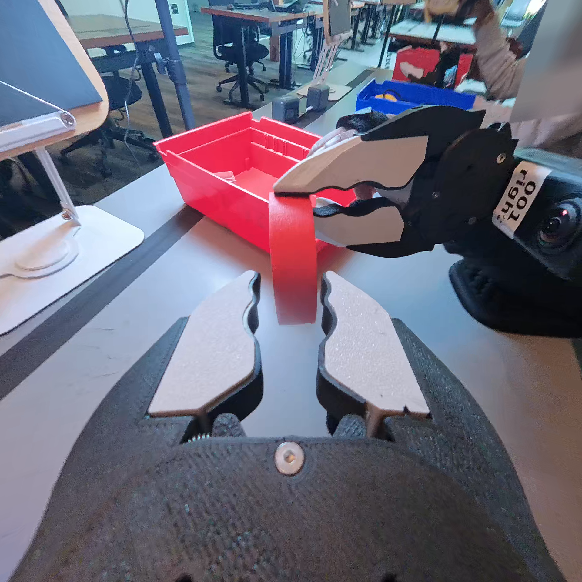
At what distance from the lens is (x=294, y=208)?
140 millimetres

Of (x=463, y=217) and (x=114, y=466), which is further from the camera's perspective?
(x=463, y=217)

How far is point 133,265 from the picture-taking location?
35.6 centimetres

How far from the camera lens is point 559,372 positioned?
0.938 ft

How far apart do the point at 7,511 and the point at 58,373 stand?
4.35 inches

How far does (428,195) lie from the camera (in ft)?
0.521

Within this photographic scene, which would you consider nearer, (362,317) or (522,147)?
(362,317)

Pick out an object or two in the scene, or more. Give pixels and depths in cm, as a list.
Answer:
- grey table (126, 346): 28.0 cm
- blue bin (409, 94): 70.2 cm
- red bin (220, 195): 35.0 cm

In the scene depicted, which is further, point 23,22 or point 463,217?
point 23,22

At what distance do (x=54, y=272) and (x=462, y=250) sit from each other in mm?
528

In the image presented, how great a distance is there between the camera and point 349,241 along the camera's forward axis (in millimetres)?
171

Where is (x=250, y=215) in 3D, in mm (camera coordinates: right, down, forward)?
(-57, -106, 341)

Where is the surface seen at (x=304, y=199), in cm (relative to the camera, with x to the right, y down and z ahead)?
(0.8, -5.4, 14.5)

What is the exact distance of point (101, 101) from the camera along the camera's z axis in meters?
0.304

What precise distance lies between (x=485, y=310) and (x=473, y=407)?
0.326 m

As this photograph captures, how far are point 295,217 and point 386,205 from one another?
67 millimetres

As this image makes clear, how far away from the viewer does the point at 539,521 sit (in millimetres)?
204

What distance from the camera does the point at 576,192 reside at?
11.1 centimetres
